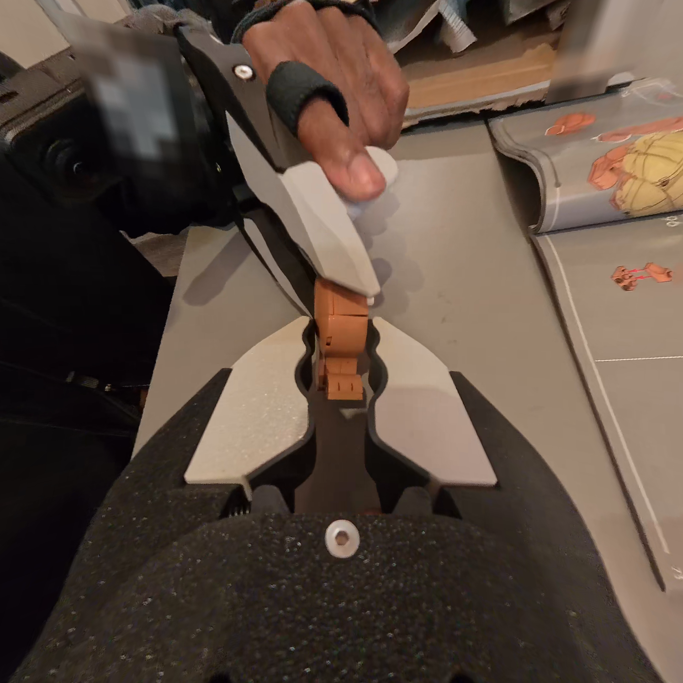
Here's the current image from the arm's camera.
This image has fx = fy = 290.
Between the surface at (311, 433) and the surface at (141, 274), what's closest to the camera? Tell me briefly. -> The surface at (311, 433) is closer to the camera.
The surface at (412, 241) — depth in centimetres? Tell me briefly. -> It's roughly 22.6 centimeters from the lens.
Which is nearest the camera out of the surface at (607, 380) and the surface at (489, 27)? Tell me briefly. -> The nearer one is the surface at (607, 380).
